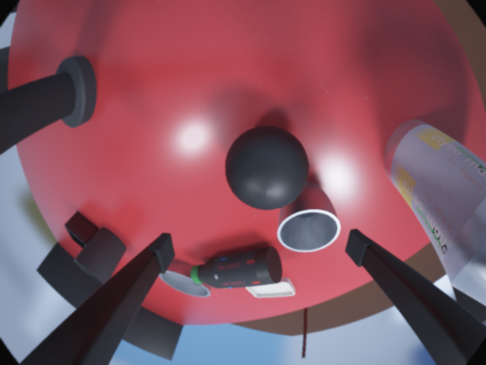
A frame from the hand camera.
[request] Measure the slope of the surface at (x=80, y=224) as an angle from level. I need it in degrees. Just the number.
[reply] 90
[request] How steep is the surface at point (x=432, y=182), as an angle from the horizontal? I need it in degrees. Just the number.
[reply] 90
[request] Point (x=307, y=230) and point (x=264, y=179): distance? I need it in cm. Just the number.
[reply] 9.3
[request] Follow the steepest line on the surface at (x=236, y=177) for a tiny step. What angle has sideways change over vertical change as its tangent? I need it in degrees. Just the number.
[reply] 53
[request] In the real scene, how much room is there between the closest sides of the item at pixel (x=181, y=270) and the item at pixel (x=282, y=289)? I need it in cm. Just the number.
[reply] 6.3
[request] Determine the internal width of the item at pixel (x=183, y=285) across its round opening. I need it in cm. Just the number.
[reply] 9.7
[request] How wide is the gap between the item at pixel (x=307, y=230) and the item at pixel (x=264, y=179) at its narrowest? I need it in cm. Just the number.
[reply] 0.6
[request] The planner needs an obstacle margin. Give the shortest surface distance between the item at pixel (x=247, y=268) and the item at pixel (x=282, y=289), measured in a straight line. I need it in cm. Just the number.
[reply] 4.7
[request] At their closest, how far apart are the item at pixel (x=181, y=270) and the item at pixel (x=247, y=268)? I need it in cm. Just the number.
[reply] 1.7
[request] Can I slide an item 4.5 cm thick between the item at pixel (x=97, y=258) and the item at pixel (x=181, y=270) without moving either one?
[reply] Yes.
